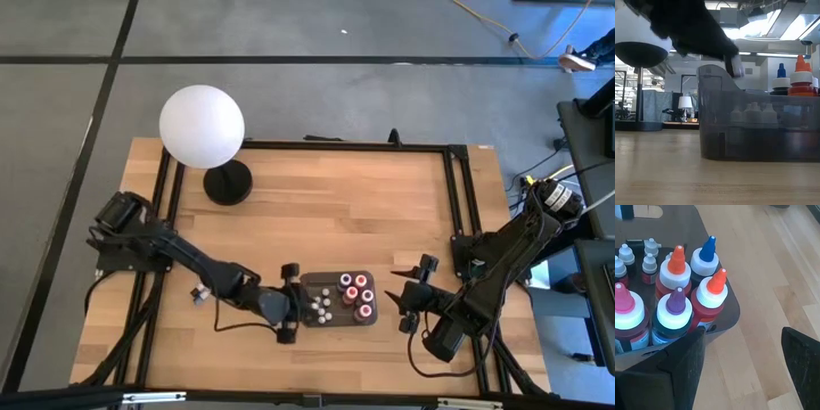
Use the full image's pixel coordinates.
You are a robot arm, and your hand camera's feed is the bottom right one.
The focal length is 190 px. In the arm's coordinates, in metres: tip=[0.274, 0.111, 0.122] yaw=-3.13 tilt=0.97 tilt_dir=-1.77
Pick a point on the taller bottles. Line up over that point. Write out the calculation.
Taller bottles: pixel (676, 273)
Where the gripper would land: (701, 384)
Gap right in the picture ≈ -0.046 m
Gap up in the picture ≈ 0.065 m
Picture right, in the arm's axes = (cos(yaw), sin(yaw)) = (cos(-3.13), sin(-3.13)) = (-1.000, -0.012)
Picture up, in the arm's axes = (-sin(yaw), cos(yaw)) = (0.012, -1.000)
Move = gap right · picture right + gap up · picture up = -0.046 · (-1.000, -0.012) + 0.065 · (0.012, -1.000) = (0.047, -0.064) m
New position = tip + move = (0.274, 0.111) + (0.047, -0.064) = (0.321, 0.047) m
Distance to move = √(0.047² + (-0.064)²) = 0.079 m
Lined up to begin with (within 0.02 m)? 0.079 ≥ 0.02, so no
